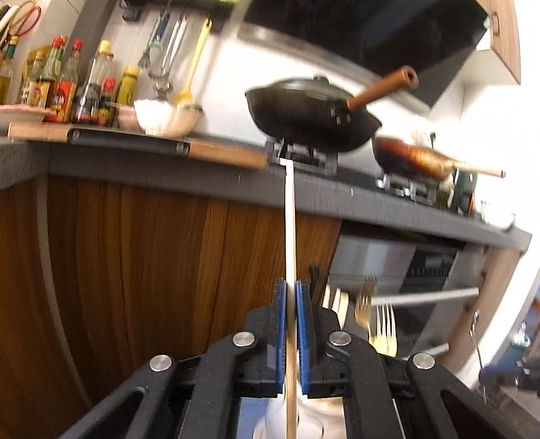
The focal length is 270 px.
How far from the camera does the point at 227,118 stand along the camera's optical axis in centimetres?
85.9

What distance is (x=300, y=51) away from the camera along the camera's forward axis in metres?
0.79

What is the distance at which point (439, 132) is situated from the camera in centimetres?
112.0

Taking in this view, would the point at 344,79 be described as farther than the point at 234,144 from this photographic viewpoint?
Yes

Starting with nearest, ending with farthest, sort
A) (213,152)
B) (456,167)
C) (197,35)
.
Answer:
(213,152)
(456,167)
(197,35)

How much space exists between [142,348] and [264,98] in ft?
1.85

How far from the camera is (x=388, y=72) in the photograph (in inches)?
33.65

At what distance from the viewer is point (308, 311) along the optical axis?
3.71 inches

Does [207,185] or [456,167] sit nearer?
[207,185]

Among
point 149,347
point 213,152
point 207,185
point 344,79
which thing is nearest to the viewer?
point 213,152

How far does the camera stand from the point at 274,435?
187 mm

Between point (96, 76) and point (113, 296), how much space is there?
0.57m

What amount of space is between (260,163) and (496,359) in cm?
142.3

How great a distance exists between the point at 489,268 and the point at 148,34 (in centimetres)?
141.1

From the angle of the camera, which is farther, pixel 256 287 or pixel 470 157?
pixel 470 157

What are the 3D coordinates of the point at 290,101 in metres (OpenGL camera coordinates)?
(0.040, 0.249, -0.518)

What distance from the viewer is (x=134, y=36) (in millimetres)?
663

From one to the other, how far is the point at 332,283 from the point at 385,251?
0.405ft

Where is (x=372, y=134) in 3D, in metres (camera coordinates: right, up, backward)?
(0.253, 0.215, -0.608)

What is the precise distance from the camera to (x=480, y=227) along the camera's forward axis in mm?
525

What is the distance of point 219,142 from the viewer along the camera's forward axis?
0.83 meters

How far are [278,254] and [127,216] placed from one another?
23.2 centimetres

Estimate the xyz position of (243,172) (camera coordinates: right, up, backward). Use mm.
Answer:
(-33, 58, -328)
